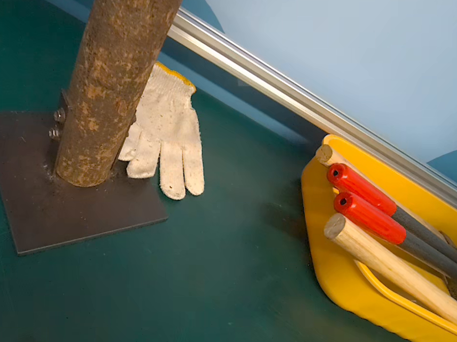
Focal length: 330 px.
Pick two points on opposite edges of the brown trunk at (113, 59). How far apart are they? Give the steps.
Actual size ≈ 4.9 cm
Edge pixels: (79, 47), (149, 73)
Size in pixels = √((149 - 79)² + (73 - 47)²) = 75 px
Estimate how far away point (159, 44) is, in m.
0.218
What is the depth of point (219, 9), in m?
0.456
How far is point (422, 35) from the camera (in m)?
0.438
